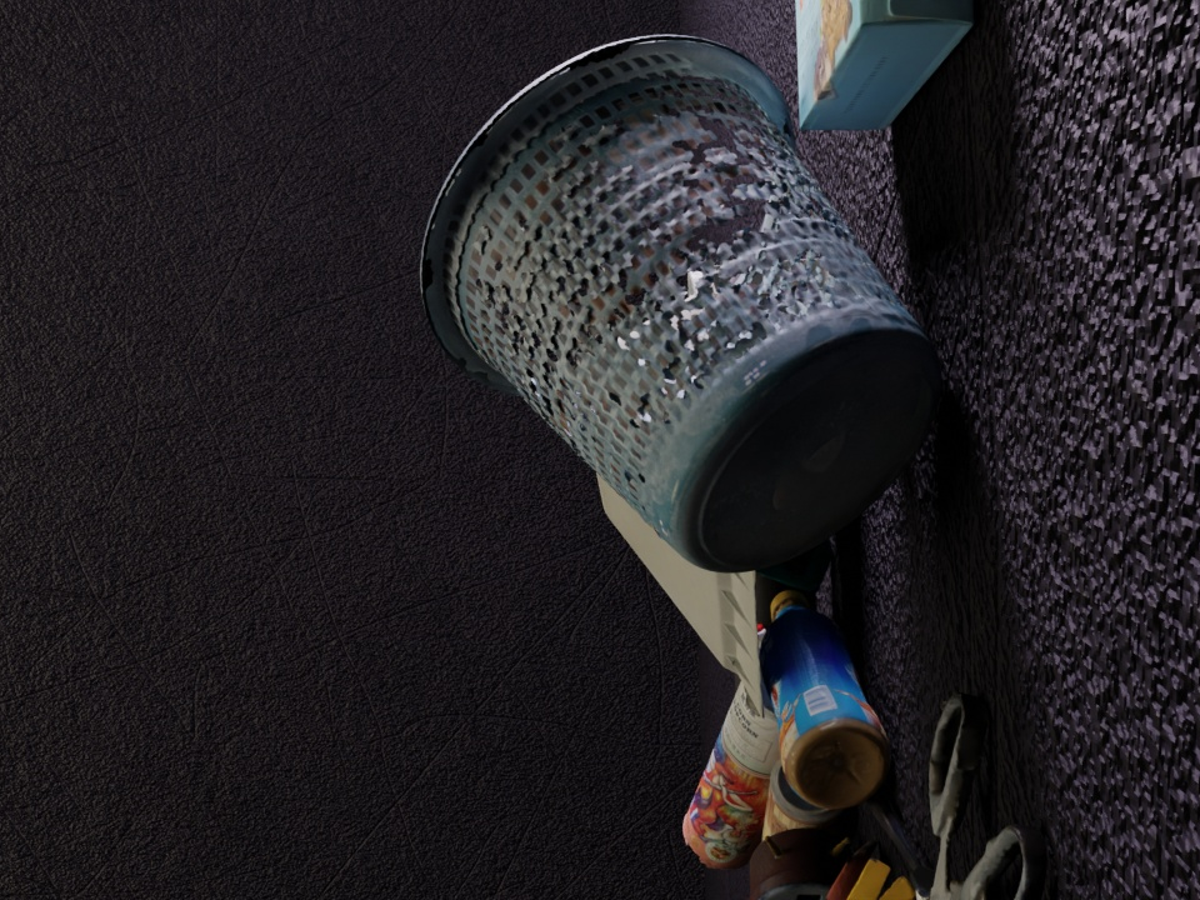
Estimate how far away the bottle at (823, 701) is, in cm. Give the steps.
Opposite edges: (782, 592), (853, 807)
True size parallel to the image plane ≈ 15.2 cm
Size in the image = √((853 − 782)² + (807 − 592)²) = 226 px
Focal length ≈ 1150 px
Distance from the camera = focal length × true size / size in the image = 1150 × 15.2 / 226 = 77.3 cm
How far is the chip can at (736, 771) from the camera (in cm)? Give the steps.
Opposite edges: (758, 672), (695, 854)
True size parallel to the image plane ≈ 15.2 cm
Size in the image = √((758 − 695)² + (854 − 672)²) = 193 px
Distance from the camera = focal length × true size / size in the image = 1150 × 15.2 / 193 = 90.6 cm
